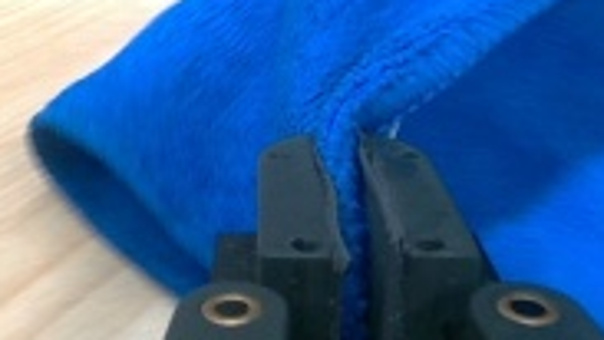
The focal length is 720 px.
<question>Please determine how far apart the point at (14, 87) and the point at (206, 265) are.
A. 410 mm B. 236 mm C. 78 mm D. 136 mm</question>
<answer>C.</answer>
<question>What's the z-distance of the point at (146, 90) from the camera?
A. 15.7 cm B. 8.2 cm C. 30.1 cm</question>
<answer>A.</answer>
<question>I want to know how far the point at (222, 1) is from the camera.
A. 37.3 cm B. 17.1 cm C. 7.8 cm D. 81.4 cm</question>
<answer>B.</answer>
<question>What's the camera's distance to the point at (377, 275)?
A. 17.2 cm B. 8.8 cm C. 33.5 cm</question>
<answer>B.</answer>
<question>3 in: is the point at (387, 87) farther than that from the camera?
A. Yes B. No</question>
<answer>A.</answer>
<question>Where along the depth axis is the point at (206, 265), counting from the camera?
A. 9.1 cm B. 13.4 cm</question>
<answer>B.</answer>
